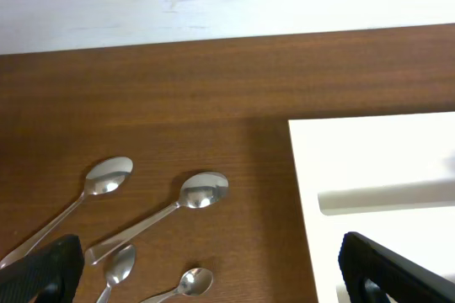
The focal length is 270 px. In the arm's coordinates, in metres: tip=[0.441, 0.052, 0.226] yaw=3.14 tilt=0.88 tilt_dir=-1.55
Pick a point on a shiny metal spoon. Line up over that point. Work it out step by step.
Shiny metal spoon: at (121, 264)
Where the gripper would land: (217, 266)
Error right in the image ≈ -0.107 m
Error up in the image ≈ 0.001 m
Image right, in the arm's axes = (cos(yaw), sin(yaw)) = (cos(3.14), sin(3.14)) = (-1.000, 0.002)
Image up, in the arm's axes = (-sin(yaw), cos(yaw)) = (-0.002, -1.000)
Move = error right × image right + error up × image up = -0.107 × (-1.000, 0.002) + 0.001 × (-0.002, -1.000) = (0.107, -0.001) m
Goal = tip + move = (0.441, 0.052) + (0.107, -0.001) = (0.548, 0.051) m
Length of the move = √(0.107² + (-0.001)²) = 0.107 m
Lined up before the move (within 0.02 m)? 0.107 ≥ 0.02, so no
